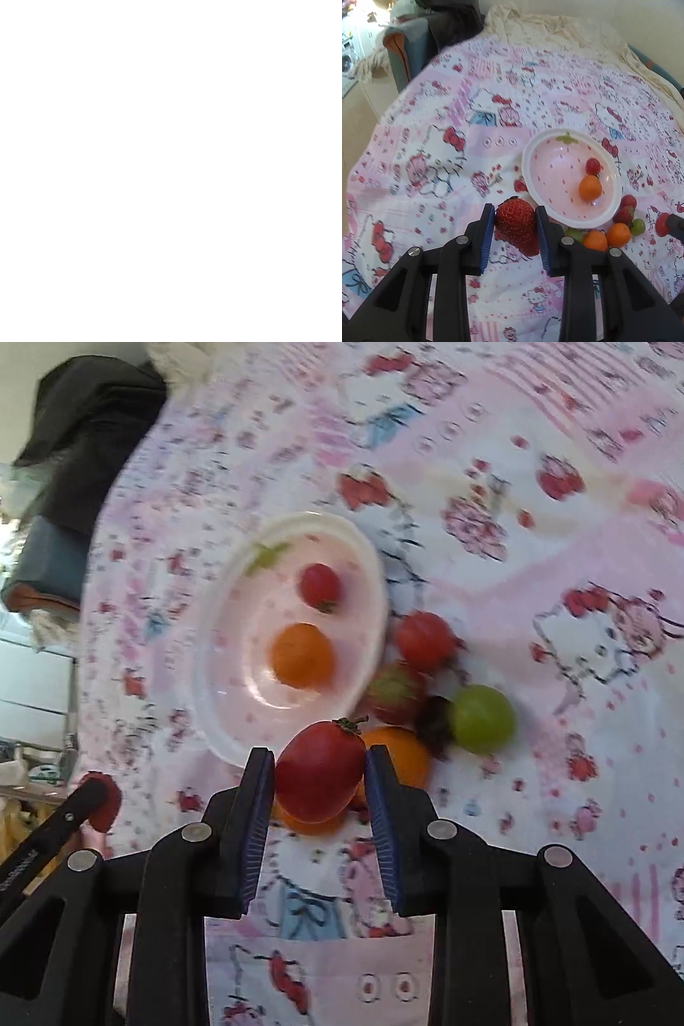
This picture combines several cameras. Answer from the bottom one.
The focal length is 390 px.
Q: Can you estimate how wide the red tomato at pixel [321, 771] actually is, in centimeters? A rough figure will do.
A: Something like 3 cm.
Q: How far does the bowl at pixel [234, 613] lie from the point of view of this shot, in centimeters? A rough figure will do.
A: Roughly 35 cm from the viewpoint.
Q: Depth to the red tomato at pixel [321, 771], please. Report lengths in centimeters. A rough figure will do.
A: It's 12 cm away.
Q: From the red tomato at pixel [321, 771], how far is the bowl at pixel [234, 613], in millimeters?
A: The distance is about 253 mm.
